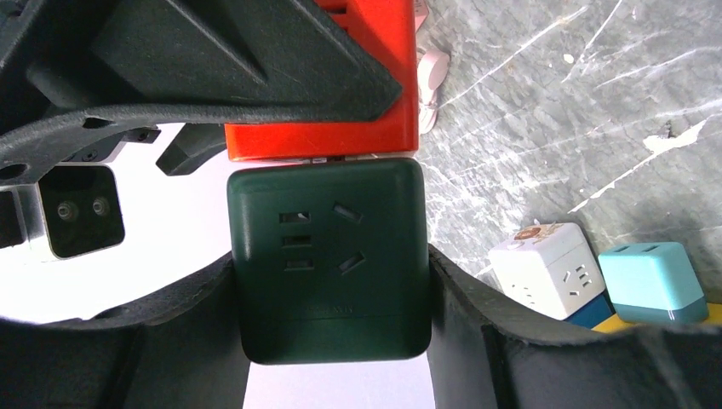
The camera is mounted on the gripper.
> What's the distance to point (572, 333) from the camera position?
roughly 6.1 centimeters
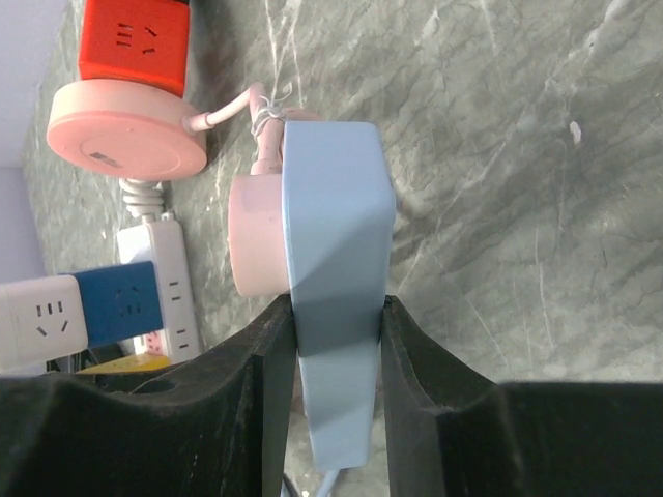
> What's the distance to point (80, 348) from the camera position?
roughly 33.6 centimeters
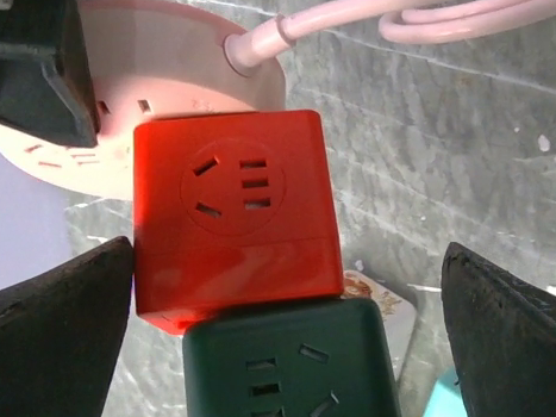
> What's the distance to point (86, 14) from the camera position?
roughly 14.6 centimeters
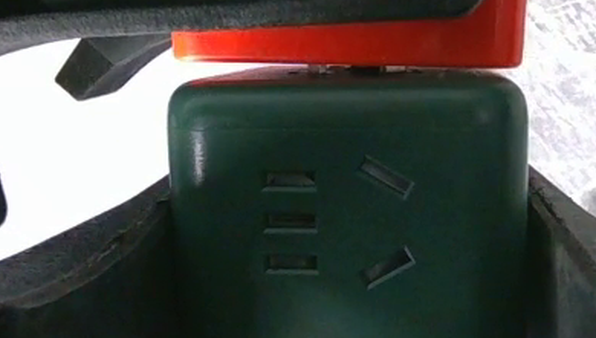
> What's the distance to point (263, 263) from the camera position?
roughly 10.7 centimeters
